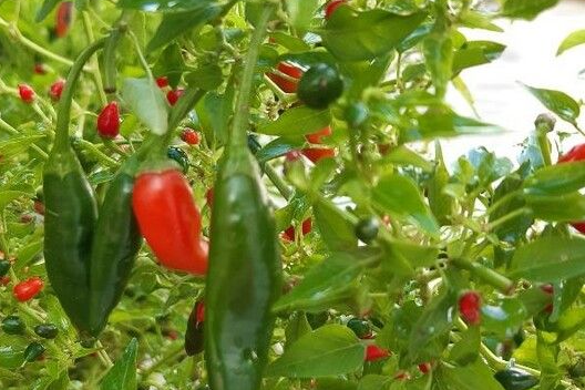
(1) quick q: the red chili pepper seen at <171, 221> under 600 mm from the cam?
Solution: Yes.
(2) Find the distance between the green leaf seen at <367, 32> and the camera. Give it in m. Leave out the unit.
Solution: 0.363
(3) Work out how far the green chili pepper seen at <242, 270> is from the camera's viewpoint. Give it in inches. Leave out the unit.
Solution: 14.5
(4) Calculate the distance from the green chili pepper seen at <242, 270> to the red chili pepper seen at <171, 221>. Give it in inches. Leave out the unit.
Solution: 1.2
